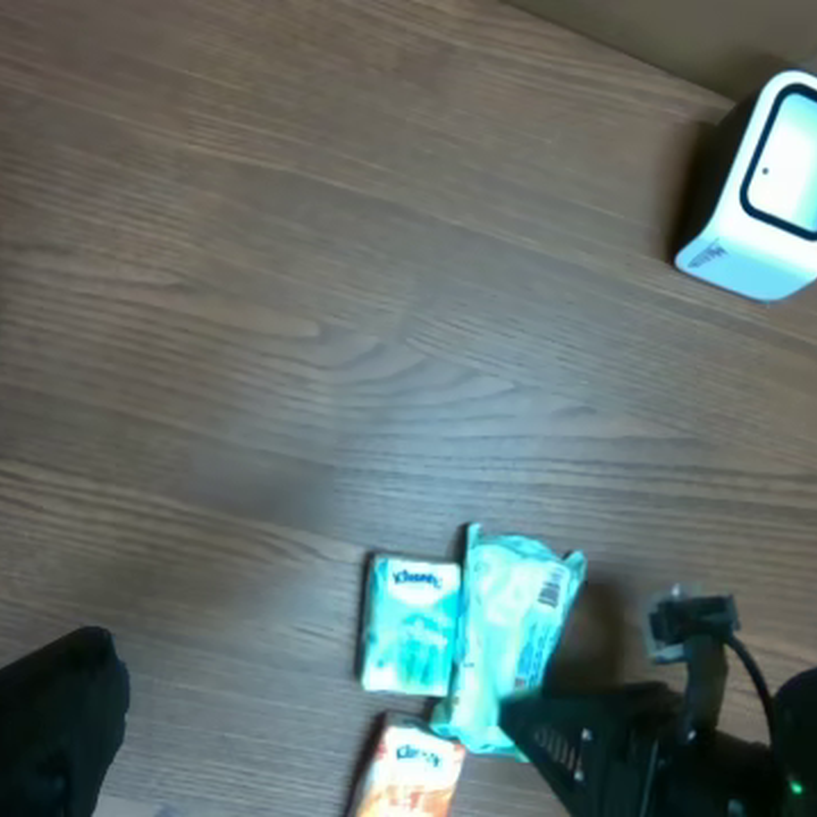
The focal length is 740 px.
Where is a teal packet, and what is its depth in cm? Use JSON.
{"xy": [520, 582], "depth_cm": 44.3}
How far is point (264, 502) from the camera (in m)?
0.431
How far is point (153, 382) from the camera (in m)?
0.422
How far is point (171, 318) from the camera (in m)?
0.428
